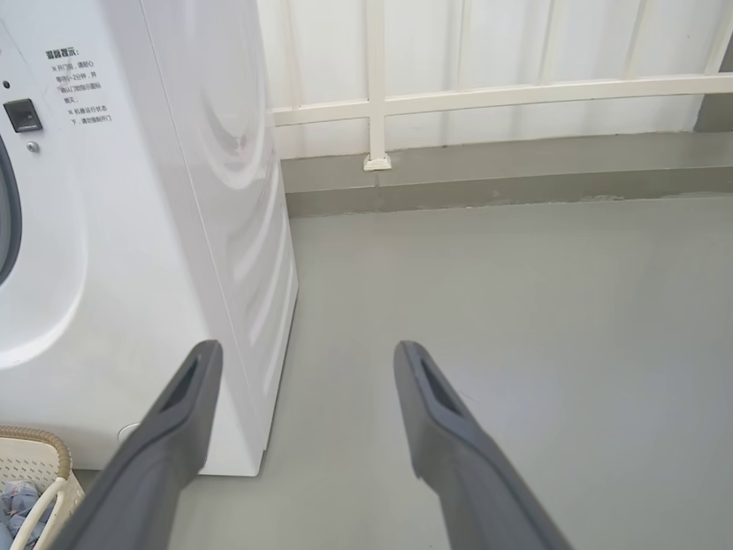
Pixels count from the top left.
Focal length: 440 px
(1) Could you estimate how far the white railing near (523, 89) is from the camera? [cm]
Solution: 103.4
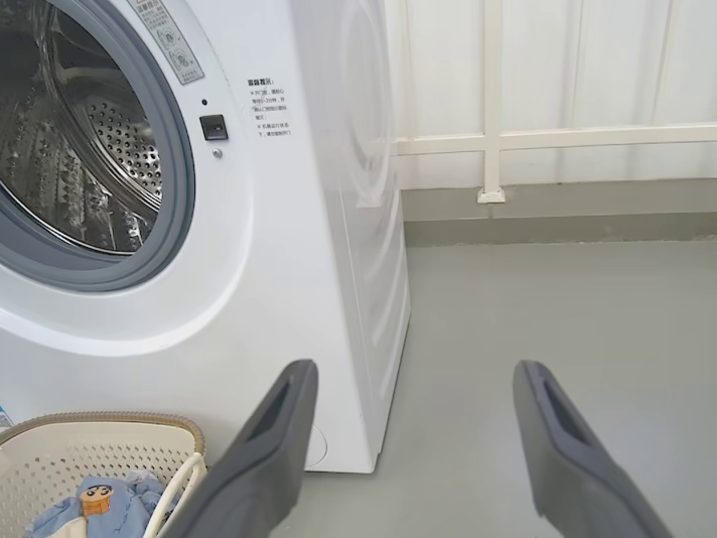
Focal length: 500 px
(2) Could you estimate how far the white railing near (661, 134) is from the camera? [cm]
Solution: 107.7
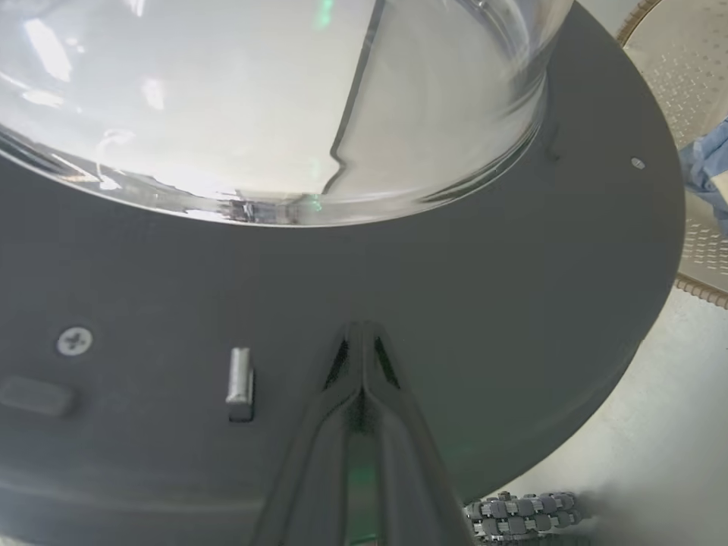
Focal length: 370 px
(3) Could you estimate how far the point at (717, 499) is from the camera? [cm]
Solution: 38.4
